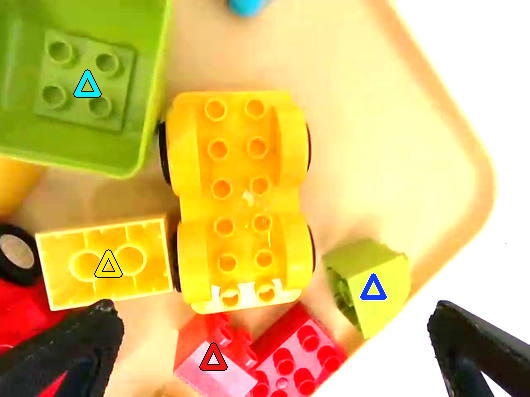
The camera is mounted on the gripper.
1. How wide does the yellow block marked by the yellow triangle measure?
approximately 3.1 cm
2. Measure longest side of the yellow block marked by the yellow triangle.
approximately 4.8 cm
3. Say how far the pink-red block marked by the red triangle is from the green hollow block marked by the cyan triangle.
approximately 12.1 cm
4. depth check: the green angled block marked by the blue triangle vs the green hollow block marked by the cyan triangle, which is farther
the green angled block
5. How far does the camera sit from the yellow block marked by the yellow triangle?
approximately 13.4 cm
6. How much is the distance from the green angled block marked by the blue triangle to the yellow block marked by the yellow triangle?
approximately 11.6 cm
